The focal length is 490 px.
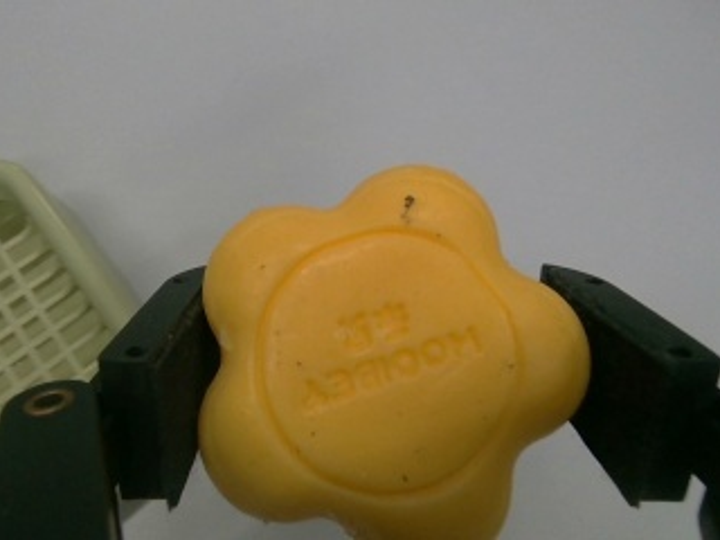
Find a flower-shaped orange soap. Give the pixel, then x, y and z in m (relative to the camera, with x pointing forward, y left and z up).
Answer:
[390, 358], at (0.065, -0.004, -0.012)

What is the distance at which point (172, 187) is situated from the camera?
19.7 centimetres

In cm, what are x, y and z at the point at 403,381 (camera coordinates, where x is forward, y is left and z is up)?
(6.5, -0.6, -1.5)

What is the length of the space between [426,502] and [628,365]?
36mm

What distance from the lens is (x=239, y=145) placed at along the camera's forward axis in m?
0.21

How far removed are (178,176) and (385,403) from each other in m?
0.17

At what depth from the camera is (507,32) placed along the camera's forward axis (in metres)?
0.24

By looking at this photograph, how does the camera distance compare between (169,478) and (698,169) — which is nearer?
(169,478)

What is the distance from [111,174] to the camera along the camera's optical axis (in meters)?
0.20

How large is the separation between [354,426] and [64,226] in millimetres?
135

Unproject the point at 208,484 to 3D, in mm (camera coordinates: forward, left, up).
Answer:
(154, 49, -69)

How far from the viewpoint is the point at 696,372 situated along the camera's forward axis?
6.7cm

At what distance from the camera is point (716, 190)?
0.697 ft

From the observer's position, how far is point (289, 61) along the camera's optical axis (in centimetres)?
22.6

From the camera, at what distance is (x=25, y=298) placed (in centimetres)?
15.8

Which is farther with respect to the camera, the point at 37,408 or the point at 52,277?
the point at 52,277

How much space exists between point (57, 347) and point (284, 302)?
0.412 ft

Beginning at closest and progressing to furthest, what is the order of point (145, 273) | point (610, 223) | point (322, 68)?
point (145, 273) < point (610, 223) < point (322, 68)
